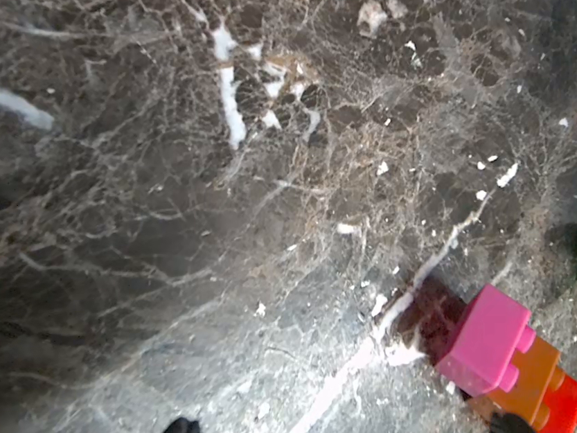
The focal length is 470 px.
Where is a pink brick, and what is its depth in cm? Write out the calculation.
Location: (491, 332)
Edges: (466, 391), (515, 300)
Apparent size = sqrt((515 - 466)**2 + (391 - 300)**2) = 103 px
True size ~ 3.8 cm
Distance from the camera = focal length * true size / apparent size = 470 * 3.8 / 103 = 17.3 cm
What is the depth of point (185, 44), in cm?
15.2
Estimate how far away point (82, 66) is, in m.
0.136
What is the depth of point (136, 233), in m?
0.140
